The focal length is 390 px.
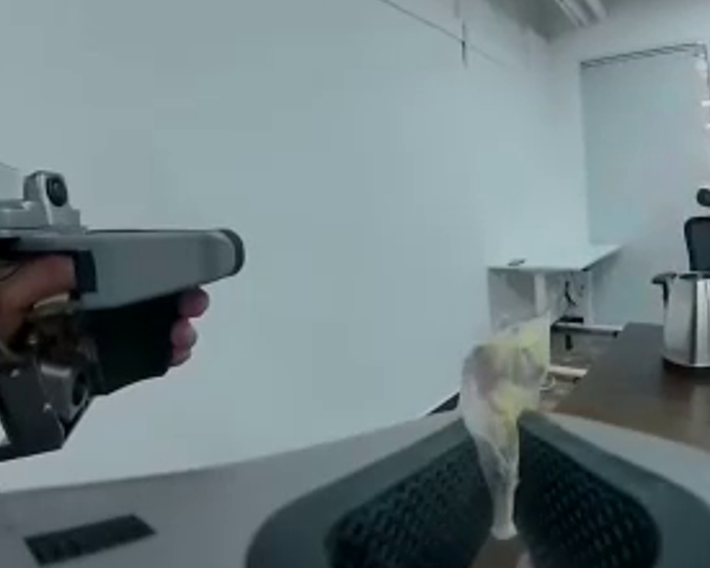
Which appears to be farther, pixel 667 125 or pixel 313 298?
pixel 667 125

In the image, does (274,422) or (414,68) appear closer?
(274,422)

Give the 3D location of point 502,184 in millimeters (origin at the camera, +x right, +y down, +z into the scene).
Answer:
(953, -664, 2430)

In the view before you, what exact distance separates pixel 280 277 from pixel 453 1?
189.8 centimetres

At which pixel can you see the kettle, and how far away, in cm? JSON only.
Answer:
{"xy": [706, 321], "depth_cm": 57.6}

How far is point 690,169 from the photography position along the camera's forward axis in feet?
6.961

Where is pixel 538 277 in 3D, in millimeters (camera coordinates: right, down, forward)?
(1110, -20, 2241)

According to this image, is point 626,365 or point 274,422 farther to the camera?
point 274,422

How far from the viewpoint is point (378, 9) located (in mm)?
1652

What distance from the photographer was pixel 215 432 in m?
1.402

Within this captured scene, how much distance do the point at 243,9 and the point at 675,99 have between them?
2992 mm

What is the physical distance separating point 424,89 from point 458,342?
1.432 meters

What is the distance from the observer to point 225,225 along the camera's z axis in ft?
4.544

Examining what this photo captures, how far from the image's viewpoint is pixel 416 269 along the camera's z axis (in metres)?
1.984

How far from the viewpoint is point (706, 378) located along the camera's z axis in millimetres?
574

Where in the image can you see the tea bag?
(504,391)

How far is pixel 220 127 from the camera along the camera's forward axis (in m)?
1.326

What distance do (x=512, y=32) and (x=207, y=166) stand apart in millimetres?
2456

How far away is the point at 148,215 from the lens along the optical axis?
1.228 meters
